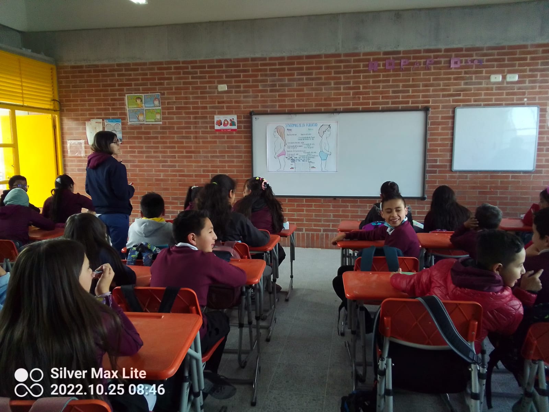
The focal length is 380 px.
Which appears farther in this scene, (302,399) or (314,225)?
(314,225)

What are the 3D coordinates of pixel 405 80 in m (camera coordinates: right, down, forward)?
(1.63, -1.56, 4.76)

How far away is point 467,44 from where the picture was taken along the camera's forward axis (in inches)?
180

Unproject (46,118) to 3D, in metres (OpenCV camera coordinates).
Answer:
(-3.32, -1.27, 5.55)

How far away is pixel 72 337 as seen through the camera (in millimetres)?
1045

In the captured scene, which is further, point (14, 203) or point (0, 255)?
point (14, 203)

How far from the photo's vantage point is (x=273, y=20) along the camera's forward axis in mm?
4906

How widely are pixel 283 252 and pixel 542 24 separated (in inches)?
157

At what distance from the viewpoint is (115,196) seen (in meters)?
3.46

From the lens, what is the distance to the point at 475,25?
453 centimetres

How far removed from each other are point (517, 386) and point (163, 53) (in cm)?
523

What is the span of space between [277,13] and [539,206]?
144 inches

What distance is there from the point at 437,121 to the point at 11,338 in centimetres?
484

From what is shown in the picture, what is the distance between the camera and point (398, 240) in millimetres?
2486

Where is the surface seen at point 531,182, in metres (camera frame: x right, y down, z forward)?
(3.14, -0.29, 4.68)

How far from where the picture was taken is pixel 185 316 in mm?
1525

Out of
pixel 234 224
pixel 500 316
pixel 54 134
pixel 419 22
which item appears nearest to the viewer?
pixel 500 316

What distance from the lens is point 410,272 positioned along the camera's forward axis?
2205mm

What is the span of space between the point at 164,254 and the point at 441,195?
252cm

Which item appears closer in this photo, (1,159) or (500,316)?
(500,316)

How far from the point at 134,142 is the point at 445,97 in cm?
421

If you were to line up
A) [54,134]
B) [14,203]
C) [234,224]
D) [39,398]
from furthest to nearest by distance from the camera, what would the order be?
[54,134] → [14,203] → [234,224] → [39,398]

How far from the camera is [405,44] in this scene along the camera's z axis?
4688 mm
